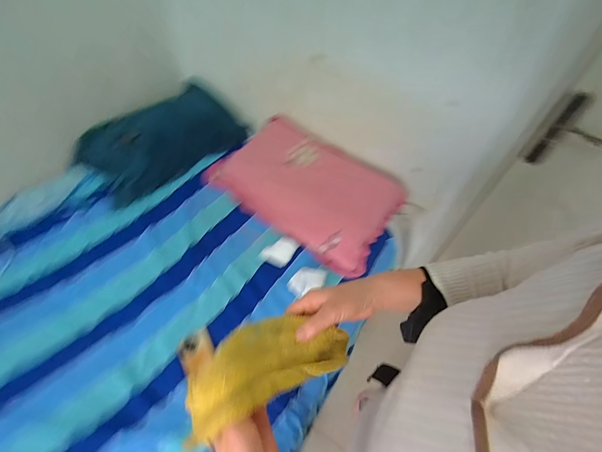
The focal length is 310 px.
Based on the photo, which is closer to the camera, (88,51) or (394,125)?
(394,125)

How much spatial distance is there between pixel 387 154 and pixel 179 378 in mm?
1175

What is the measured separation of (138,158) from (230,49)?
539 millimetres

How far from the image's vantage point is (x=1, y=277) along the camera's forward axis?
930 millimetres

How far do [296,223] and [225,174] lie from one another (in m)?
0.351

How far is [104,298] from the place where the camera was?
90.1 centimetres

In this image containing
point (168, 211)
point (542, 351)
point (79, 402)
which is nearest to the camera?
point (542, 351)

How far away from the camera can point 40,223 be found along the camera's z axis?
103.5 cm

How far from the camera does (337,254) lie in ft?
3.320

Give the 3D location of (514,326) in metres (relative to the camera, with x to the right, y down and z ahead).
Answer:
(0.192, 0.090, 0.277)

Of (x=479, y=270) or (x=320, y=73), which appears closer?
(x=479, y=270)

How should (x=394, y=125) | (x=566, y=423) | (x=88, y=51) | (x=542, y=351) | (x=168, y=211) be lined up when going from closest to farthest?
(x=566, y=423)
(x=542, y=351)
(x=168, y=211)
(x=394, y=125)
(x=88, y=51)

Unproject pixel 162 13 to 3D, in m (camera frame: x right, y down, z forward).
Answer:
(-0.543, -0.833, 1.205)

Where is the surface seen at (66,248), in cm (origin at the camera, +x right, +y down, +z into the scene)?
(-77.4, 7.6, 101.4)

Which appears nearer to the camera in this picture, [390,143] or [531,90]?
[531,90]

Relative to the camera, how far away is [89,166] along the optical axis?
1.157 m

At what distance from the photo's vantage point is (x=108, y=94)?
157.9 cm

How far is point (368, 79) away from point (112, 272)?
3.244ft

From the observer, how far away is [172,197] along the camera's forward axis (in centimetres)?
114.3

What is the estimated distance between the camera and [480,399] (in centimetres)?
21.3

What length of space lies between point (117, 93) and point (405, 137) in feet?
4.727

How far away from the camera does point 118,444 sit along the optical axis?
66.6 cm

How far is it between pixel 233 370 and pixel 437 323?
0.772ft
